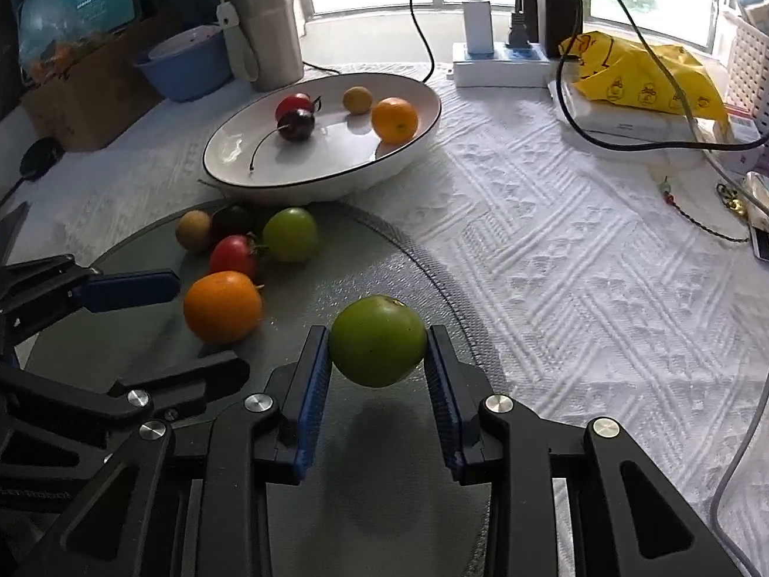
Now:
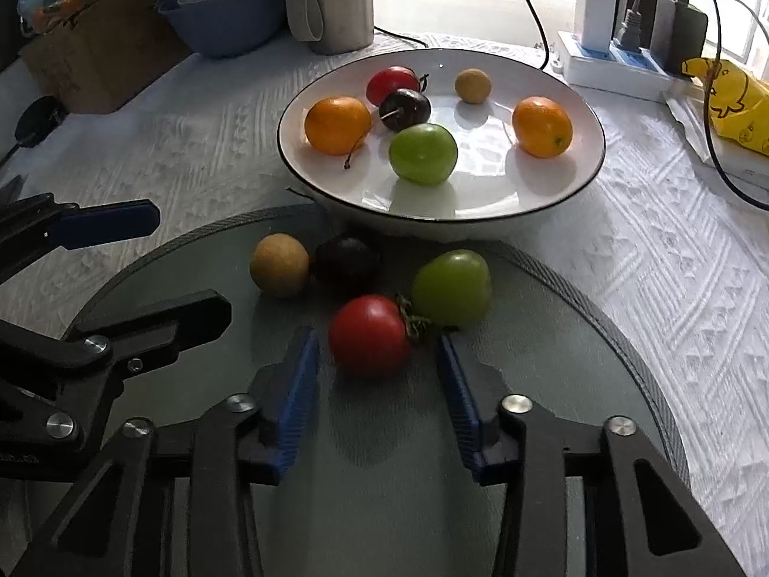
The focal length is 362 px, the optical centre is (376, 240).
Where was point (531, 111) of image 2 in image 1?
[381, 110]
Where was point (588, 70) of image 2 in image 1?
[470, 71]
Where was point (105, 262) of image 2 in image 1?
[92, 251]
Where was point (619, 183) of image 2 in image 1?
[470, 154]
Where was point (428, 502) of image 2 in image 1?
[263, 375]
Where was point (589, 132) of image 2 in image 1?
[429, 116]
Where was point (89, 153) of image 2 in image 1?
[82, 182]
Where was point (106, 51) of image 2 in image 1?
[94, 98]
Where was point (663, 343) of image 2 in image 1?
[484, 268]
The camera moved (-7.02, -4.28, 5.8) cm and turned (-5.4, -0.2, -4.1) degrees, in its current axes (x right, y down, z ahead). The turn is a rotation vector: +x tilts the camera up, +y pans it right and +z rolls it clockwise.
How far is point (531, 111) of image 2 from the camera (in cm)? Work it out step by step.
In image 1: (381, 110)
Lens distortion: too large to triangulate
Depth by eye ≈ 16.9 cm
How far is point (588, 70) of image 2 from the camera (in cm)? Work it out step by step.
In image 1: (470, 71)
Lens distortion: too large to triangulate
Depth by eye ≈ 23.4 cm
